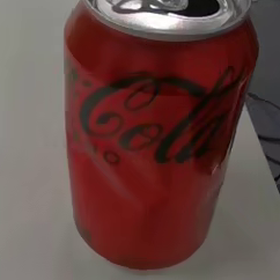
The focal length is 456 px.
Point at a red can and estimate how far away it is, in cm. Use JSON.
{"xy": [161, 112], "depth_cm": 13.7}
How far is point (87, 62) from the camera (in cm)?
14.0
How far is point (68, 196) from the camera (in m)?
0.23
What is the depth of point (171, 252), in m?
0.19
